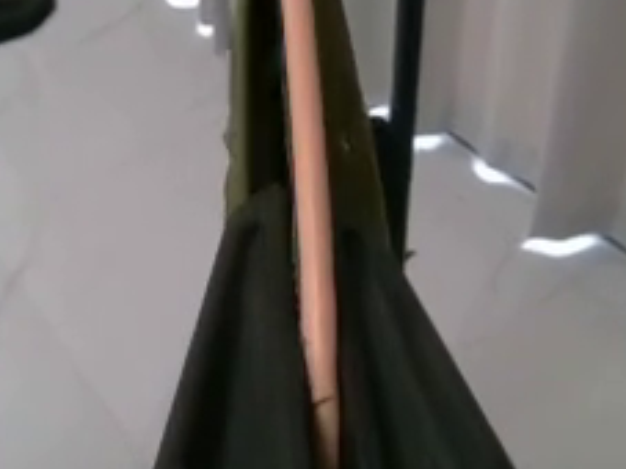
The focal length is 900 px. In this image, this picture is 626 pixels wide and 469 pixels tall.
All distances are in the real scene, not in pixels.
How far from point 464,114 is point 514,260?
1.136ft

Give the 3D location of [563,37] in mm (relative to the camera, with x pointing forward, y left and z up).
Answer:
(1434, -388, 308)

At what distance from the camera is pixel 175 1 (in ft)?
7.862

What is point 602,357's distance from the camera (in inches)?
60.04

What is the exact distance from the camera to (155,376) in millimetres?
1504

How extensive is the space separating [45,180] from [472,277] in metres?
0.920

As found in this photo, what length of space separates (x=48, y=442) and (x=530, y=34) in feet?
3.502

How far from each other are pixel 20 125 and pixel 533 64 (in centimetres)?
115.1

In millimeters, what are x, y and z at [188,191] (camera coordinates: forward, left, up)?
(1844, 259, 90)

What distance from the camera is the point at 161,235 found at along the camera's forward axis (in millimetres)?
1754

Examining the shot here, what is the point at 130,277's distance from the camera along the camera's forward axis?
5.507 ft

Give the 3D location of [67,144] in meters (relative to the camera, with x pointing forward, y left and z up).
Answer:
(1.976, 0.555, 0.204)

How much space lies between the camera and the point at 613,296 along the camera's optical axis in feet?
5.306

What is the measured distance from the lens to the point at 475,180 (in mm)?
1842

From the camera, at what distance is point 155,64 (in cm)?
218.4

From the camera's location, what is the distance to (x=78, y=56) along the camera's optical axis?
223.8cm
